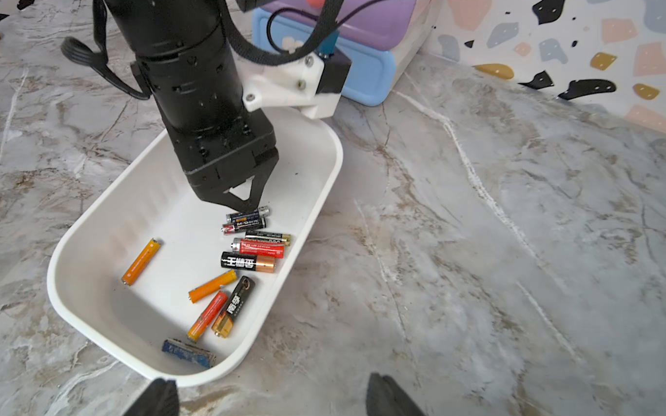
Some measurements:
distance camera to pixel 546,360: 29.8 cm
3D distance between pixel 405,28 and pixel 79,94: 41.0 cm
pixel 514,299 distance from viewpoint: 32.3 cm
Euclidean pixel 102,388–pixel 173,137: 18.8 cm
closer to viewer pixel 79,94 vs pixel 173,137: Pixel 173,137
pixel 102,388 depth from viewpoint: 22.5 cm
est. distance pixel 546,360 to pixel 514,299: 4.7 cm
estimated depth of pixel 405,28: 34.7 cm
